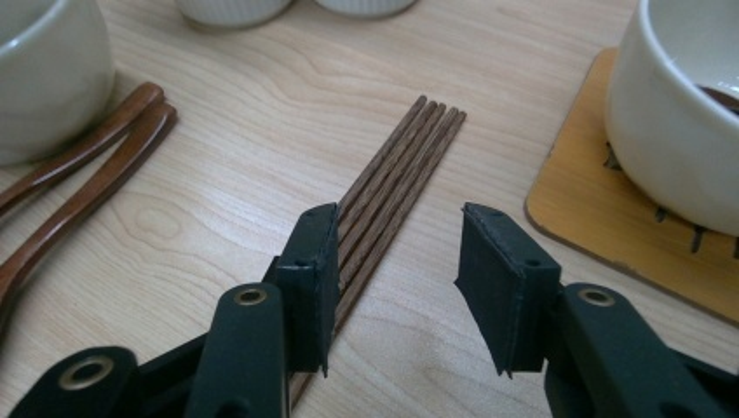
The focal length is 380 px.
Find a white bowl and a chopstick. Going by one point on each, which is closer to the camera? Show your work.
White bowl: at (670, 128), depth ≈ 12.3 cm
Chopstick: at (384, 194), depth ≈ 17.3 cm
Depths: 12.3 < 17.3
Answer: white bowl
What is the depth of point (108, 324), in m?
0.151
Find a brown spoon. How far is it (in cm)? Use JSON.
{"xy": [150, 129], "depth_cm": 19.4}
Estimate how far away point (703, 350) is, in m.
0.140
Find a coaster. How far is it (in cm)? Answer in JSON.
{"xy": [588, 208], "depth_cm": 16.8}
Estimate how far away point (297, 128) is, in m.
0.200
